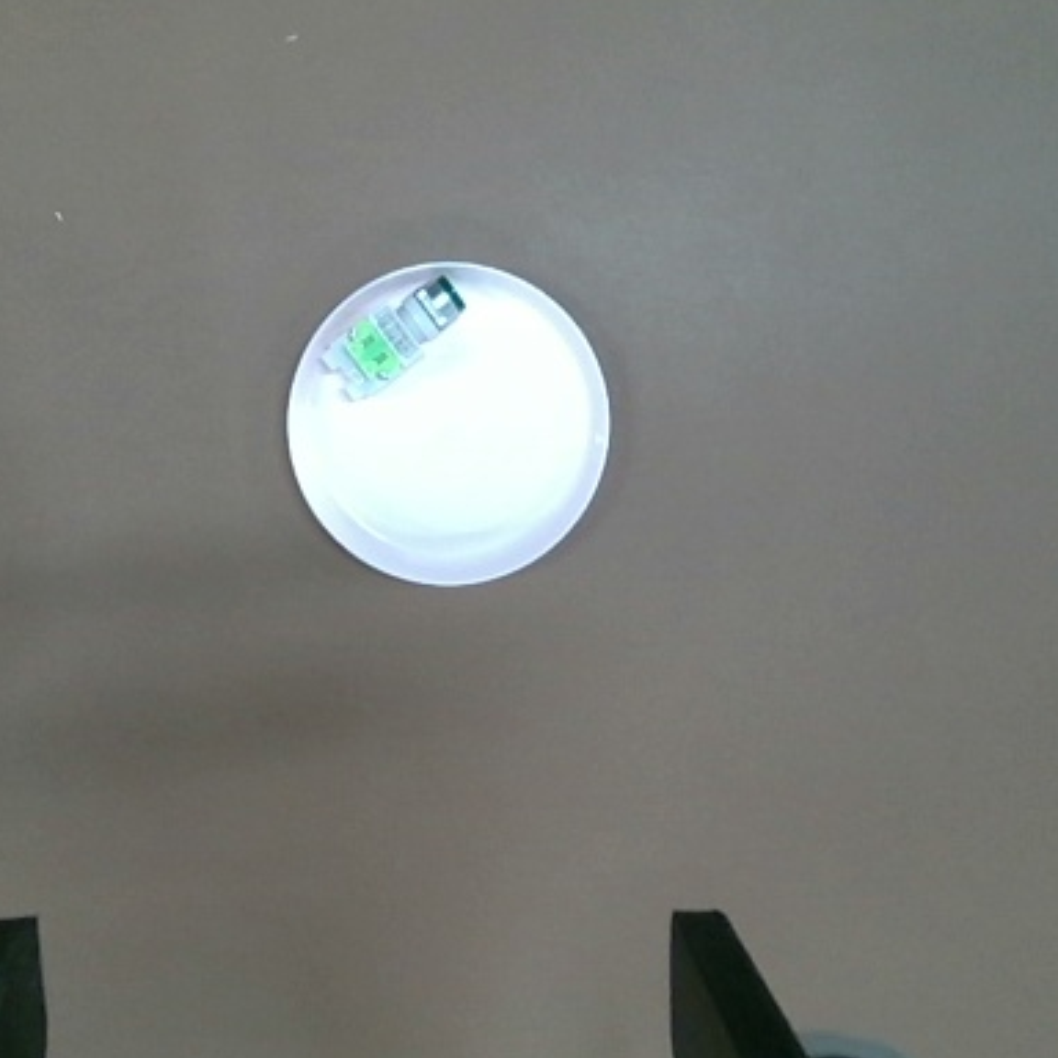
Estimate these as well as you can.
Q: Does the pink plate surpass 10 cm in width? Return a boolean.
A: True
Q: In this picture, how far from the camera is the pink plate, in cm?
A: Roughly 63.0 cm from the viewpoint.
